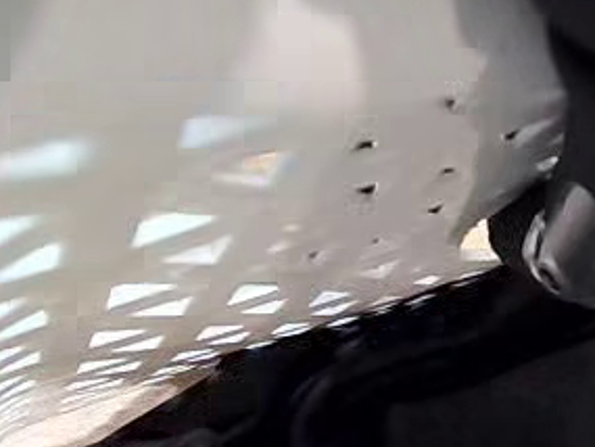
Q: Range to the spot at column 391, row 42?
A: I'd estimate 6.2 centimeters.
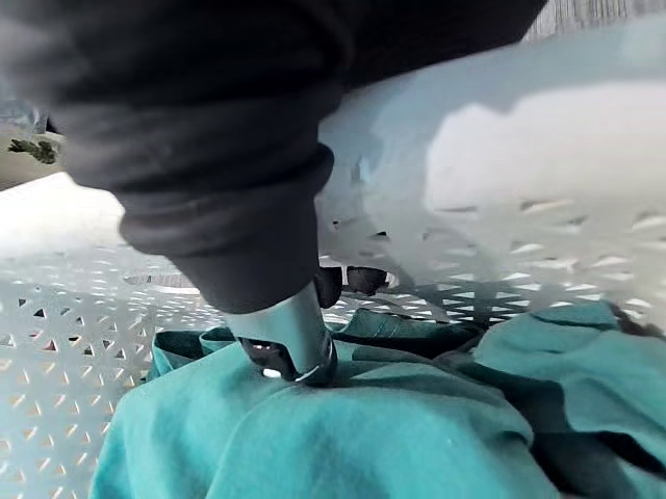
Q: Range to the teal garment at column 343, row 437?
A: I'd estimate 8.1 centimeters.
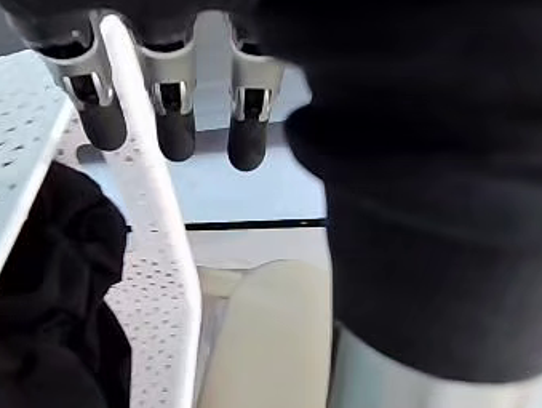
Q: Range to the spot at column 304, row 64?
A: I'd estimate 6.4 centimeters.
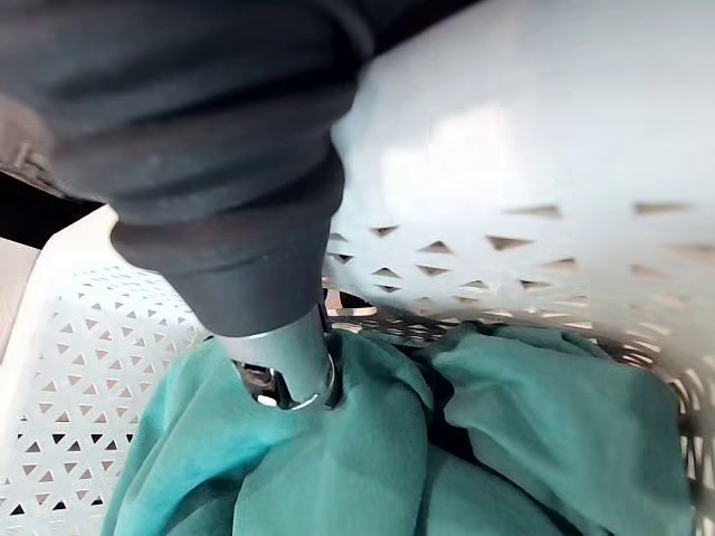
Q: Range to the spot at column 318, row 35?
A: I'd estimate 4.5 centimeters.
